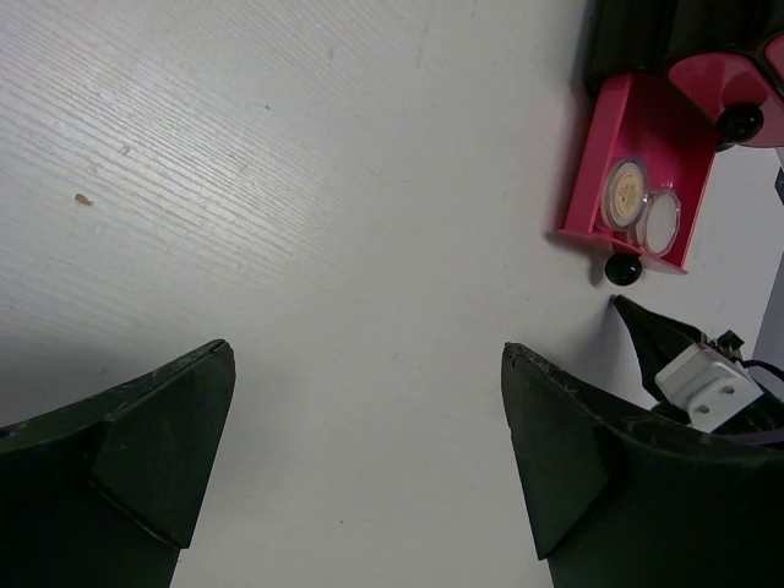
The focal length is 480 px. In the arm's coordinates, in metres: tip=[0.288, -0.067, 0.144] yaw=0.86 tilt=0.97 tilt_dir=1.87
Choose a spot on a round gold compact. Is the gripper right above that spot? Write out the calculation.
Round gold compact: at (626, 192)
Spot straight below the gripper: (222, 309)
Offset right in the image ≈ 0.323 m
Offset up in the image ≈ 0.077 m
Image right, in the arm's axes = (cos(yaw), sin(yaw)) = (cos(0.86), sin(0.86)) = (0.652, 0.758)
Image up, in the arm's axes = (-sin(yaw), cos(yaw)) = (-0.758, 0.652)
Move = offset right * image right + offset up * image up = 0.323 * (0.652, 0.758) + 0.077 * (-0.758, 0.652) = (0.152, 0.295) m
New position = tip + move = (0.288, -0.067) + (0.152, 0.295) = (0.440, 0.228) m
Length of the move = sqrt(0.152^2 + 0.295^2) = 0.332 m
Lined up (within 0.02 m)? 0.332 >= 0.02, so no
